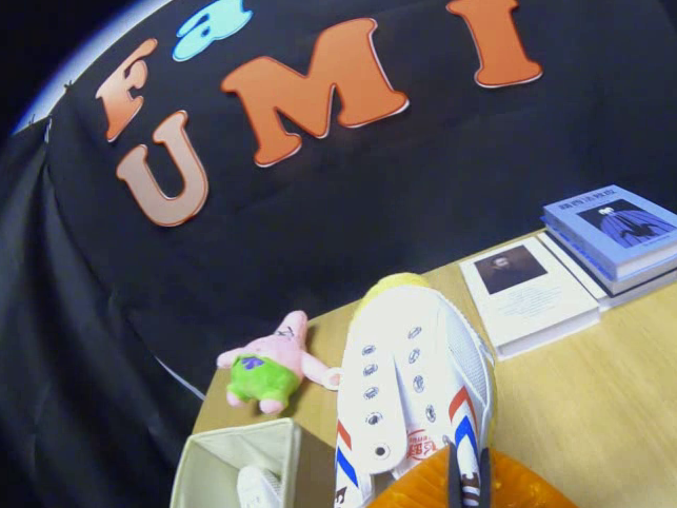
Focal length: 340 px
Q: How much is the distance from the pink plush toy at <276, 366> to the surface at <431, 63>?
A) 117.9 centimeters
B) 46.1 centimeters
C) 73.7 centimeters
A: C)
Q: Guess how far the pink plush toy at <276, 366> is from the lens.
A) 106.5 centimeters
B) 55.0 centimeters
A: B)
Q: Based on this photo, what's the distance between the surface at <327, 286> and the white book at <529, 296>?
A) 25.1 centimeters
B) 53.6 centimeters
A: B)
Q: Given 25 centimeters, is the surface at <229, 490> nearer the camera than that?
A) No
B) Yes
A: A)
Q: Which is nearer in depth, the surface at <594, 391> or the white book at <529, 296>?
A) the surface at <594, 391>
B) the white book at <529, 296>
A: A)
